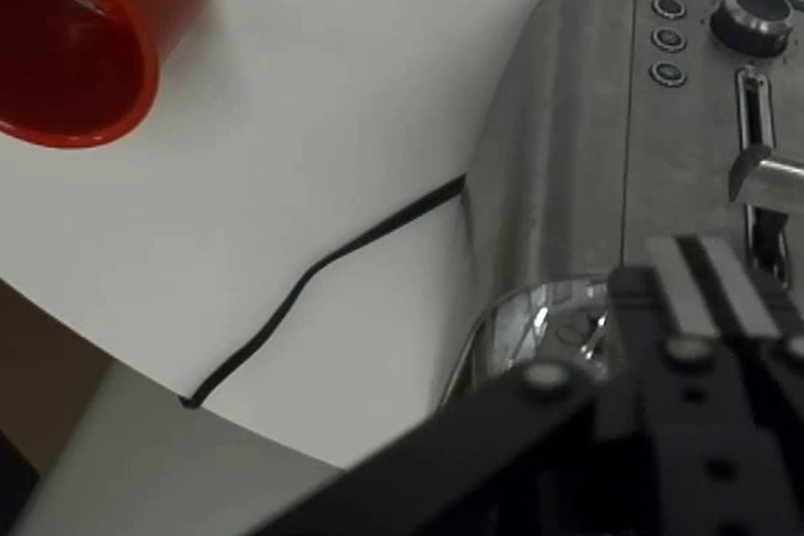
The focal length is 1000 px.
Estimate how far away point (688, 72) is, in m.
0.330
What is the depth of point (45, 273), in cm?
54.6
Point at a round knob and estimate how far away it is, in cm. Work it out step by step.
Position in the image: (755, 15)
Endpoints: (719, 9), (789, 32)
Apparent size = √((789 − 719)² + (32 − 9)²) = 74 px
Physical size ≈ 2.5 cm
Depth = focal length × physical size / apparent size = 1000 × 2.5 / 74 = 33.8 cm
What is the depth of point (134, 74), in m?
0.376
